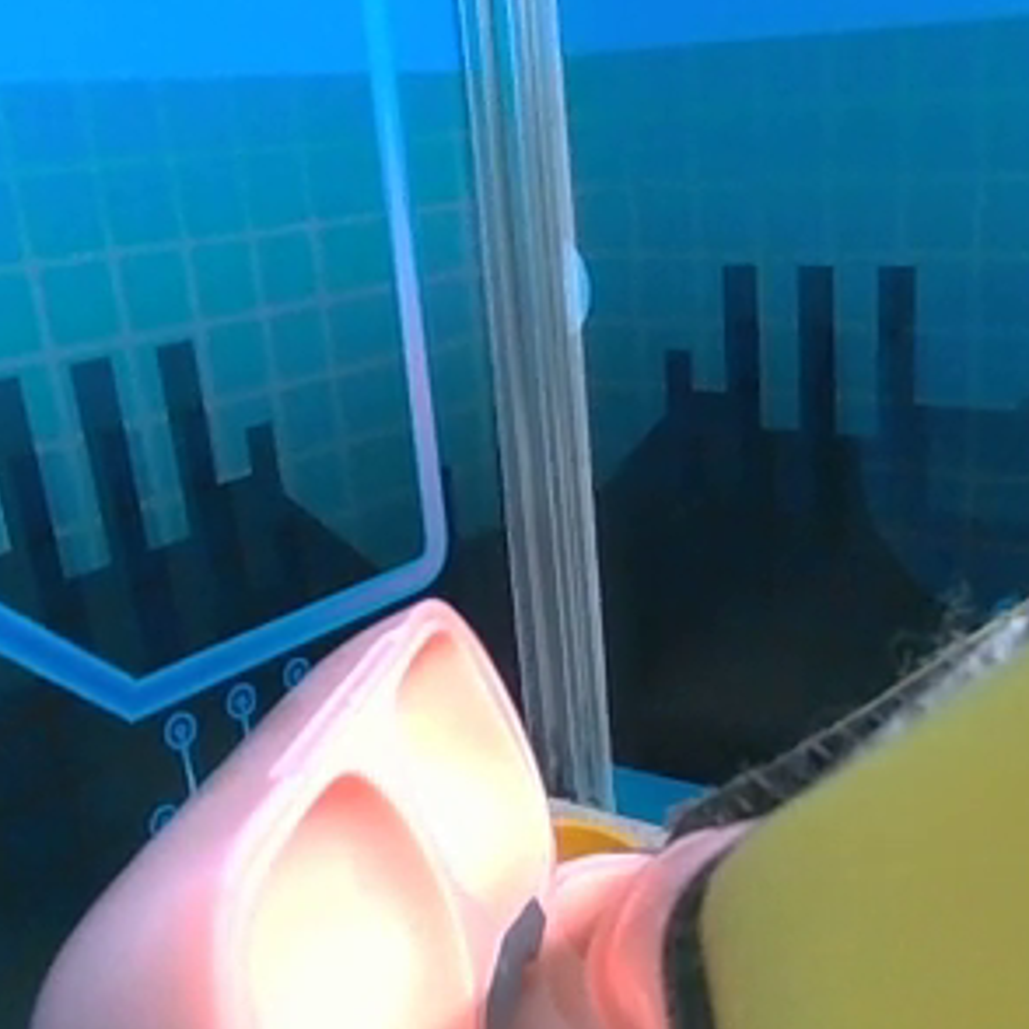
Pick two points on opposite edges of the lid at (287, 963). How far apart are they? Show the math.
Real size ≈ 2.3 cm
Endpoints: (82, 922), (483, 1003)
Size in pixels = √((483 - 82)² + (1003 - 922)²) = 409 px
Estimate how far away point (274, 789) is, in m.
0.07
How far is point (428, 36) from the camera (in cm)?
68.7
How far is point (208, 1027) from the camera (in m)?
0.06
